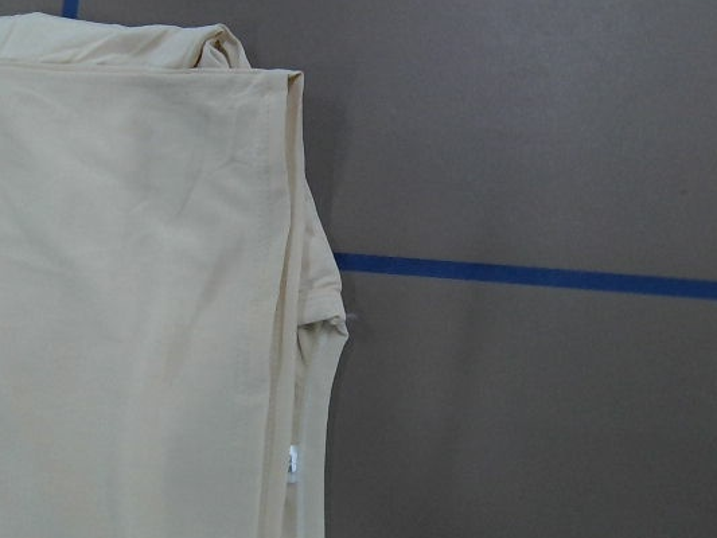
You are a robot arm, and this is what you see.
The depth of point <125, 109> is 36 centimeters.
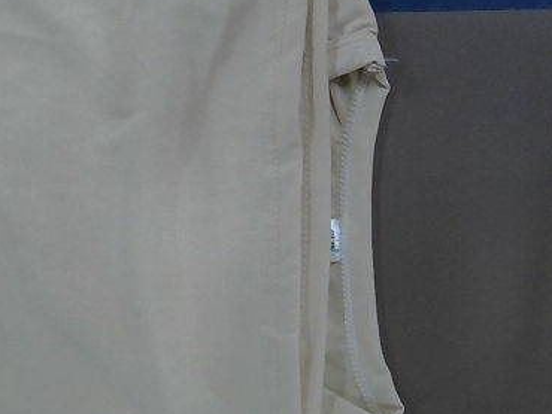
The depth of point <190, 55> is 34 centimeters.
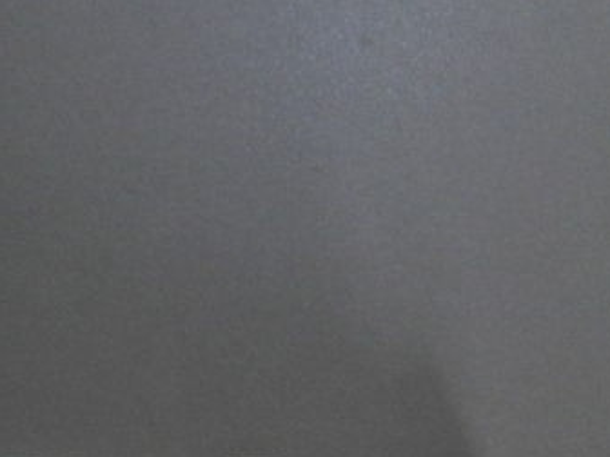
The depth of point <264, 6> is 19 centimeters.
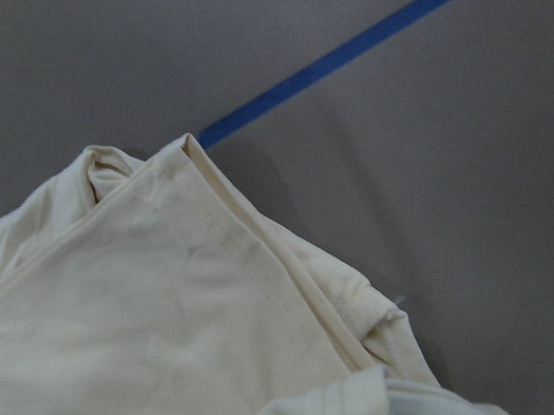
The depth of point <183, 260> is 27 centimeters.
